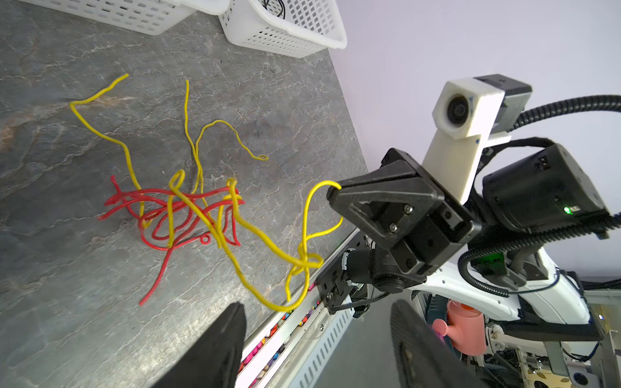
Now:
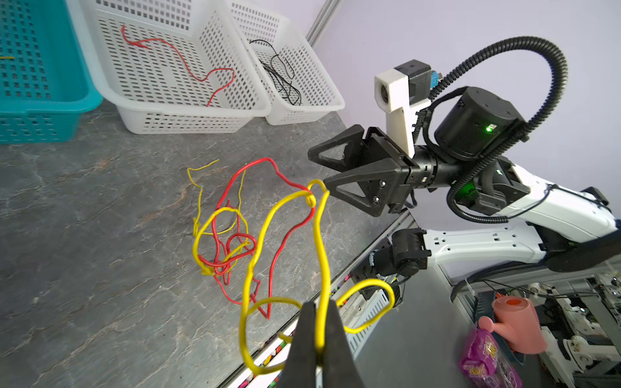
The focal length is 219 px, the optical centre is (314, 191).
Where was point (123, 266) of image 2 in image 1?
out of view
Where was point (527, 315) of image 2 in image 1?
[478, 321]
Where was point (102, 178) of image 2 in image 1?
out of view
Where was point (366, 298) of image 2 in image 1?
[331, 312]
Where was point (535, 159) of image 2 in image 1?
hidden
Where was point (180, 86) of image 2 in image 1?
out of view
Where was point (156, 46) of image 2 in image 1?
out of view
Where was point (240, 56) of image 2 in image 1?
out of view
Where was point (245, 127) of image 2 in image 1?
[180, 32]
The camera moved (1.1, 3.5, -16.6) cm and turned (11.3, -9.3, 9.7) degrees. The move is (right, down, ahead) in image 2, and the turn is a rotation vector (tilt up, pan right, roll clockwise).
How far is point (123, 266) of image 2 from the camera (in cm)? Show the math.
Match in image 1: out of view, so can't triangulate
Depth by eye ≈ 29.0 cm
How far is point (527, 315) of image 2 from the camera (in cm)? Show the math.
Match in image 1: (478, 321)
Lens distortion: small, but non-square pixels can throw off triangulation
Depth by eye ≈ 65.2 cm
